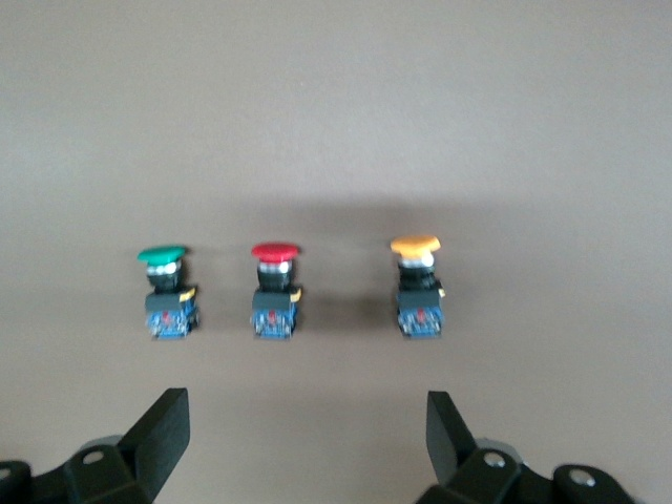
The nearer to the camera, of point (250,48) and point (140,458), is point (140,458).
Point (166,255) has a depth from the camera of 13 inches.
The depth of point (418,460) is 15 inches.
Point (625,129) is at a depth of 12 inches.
